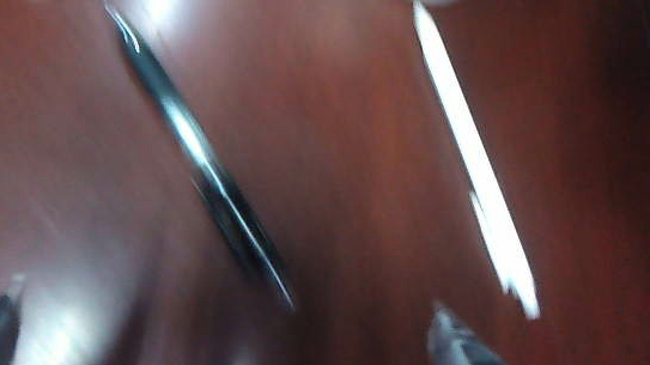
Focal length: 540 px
**How far would the fingers have to move in a straight line to touch the black pen at (x=200, y=159)?**
13.9 cm

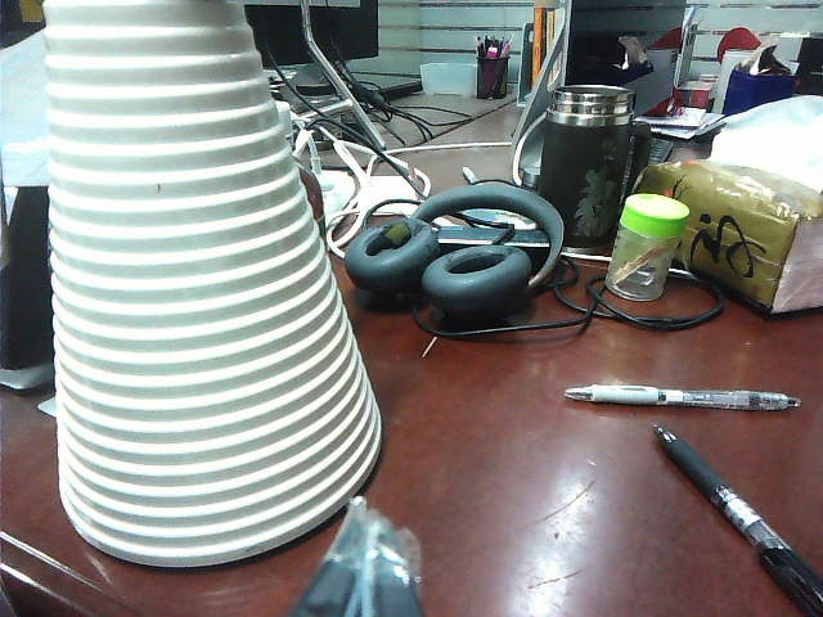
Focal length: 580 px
**How far would the fingers have to move in a straight line to touch the white ribbed cone?**
16.9 cm

